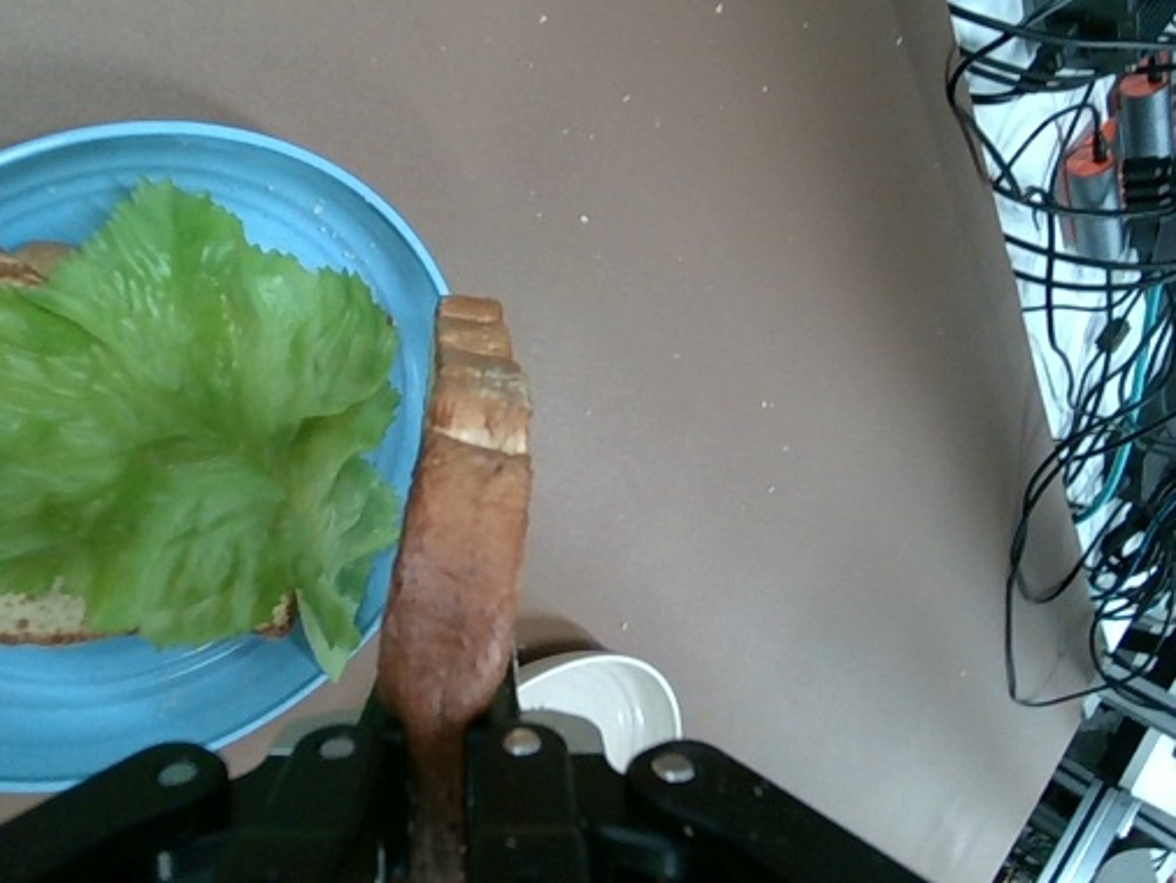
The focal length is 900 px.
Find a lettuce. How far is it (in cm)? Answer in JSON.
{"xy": [152, 435], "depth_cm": 23.7}
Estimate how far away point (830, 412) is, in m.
0.511
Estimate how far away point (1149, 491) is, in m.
0.903
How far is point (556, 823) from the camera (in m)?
0.094
